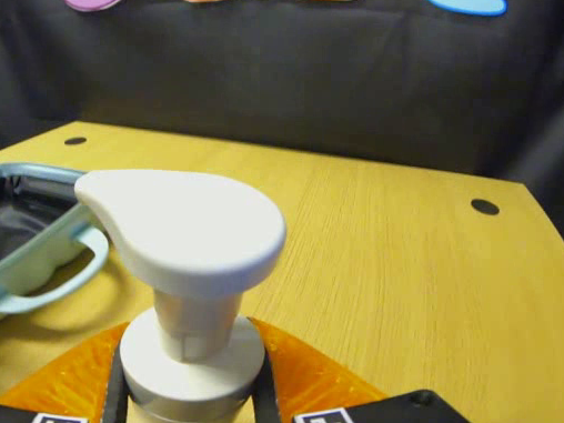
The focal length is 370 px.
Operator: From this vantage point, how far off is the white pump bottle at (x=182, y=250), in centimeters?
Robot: 7.1 cm
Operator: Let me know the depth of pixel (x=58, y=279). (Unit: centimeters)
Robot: 34.1 cm
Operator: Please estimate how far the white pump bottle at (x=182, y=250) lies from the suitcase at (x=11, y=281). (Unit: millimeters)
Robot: 314 mm
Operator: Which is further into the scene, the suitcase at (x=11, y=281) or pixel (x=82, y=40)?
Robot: pixel (x=82, y=40)
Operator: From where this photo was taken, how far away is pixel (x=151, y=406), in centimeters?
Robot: 10.2 cm
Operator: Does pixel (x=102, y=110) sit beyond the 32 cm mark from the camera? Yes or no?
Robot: yes
